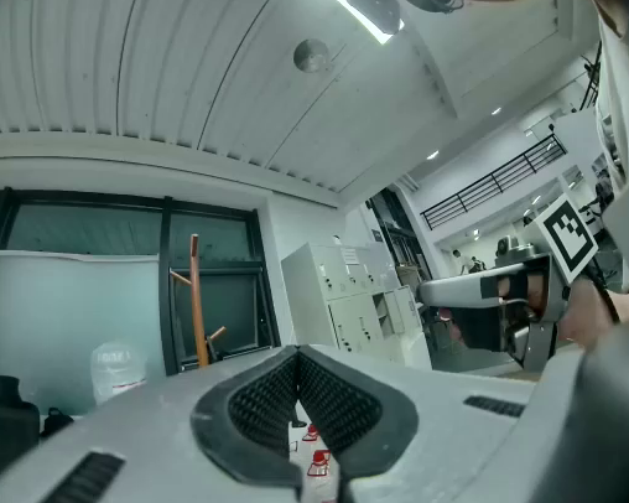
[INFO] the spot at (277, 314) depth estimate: 167.3cm.
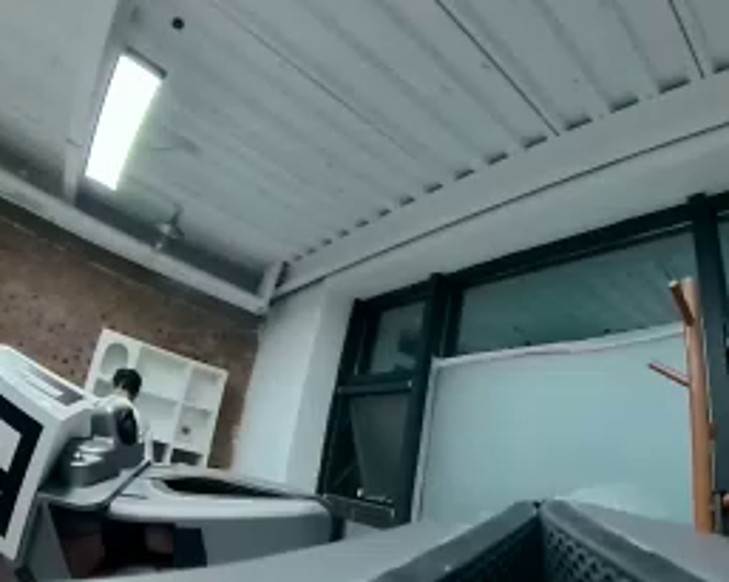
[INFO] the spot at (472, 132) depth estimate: 202.8cm.
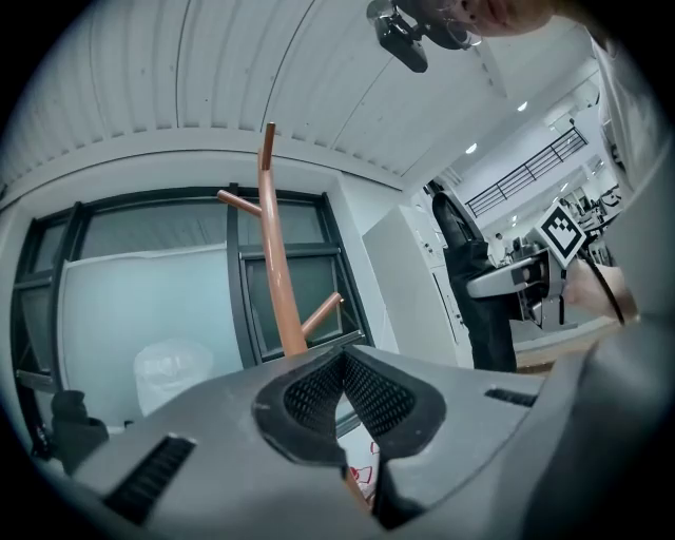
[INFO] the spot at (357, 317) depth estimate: 132.8cm.
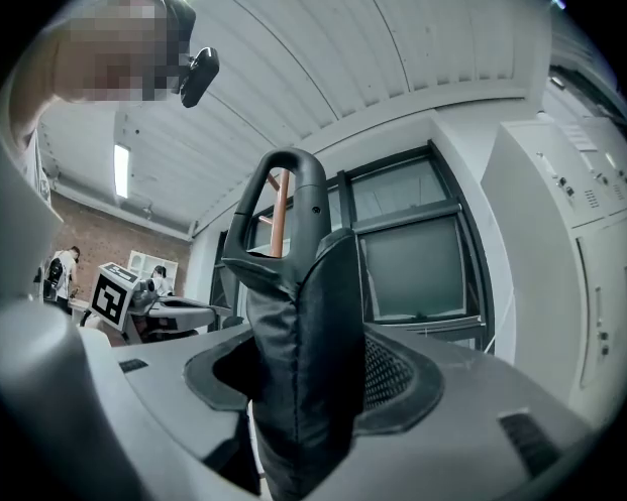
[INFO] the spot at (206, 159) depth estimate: 154.3cm.
